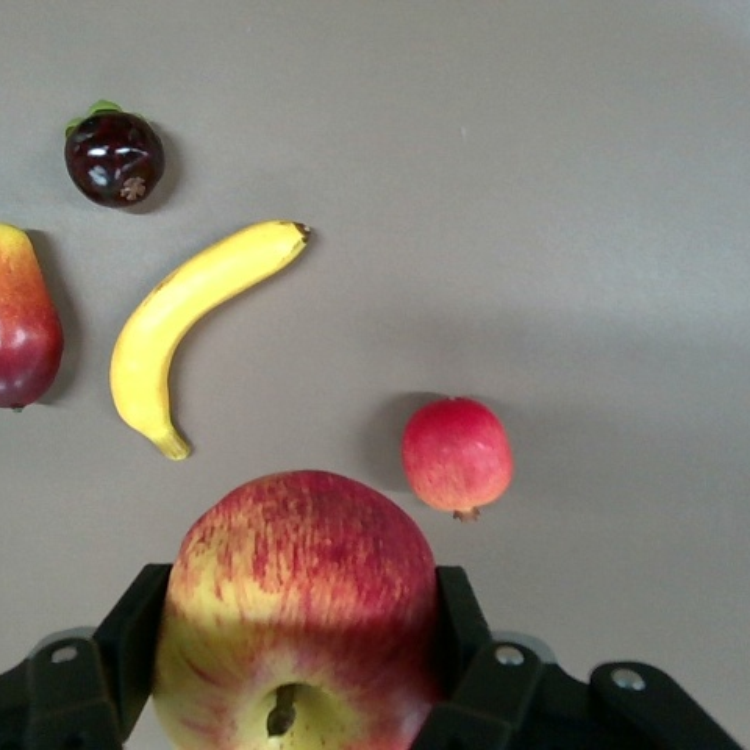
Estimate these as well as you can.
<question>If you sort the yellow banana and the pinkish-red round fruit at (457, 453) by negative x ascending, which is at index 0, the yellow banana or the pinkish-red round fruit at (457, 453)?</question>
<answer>The pinkish-red round fruit.</answer>
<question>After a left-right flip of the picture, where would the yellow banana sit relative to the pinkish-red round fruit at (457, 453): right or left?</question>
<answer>Right.</answer>
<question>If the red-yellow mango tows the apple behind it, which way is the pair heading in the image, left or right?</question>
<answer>Left.</answer>
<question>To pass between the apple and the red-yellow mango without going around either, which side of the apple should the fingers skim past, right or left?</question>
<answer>Left.</answer>
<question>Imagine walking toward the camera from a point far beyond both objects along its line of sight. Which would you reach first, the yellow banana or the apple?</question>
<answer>The yellow banana.</answer>
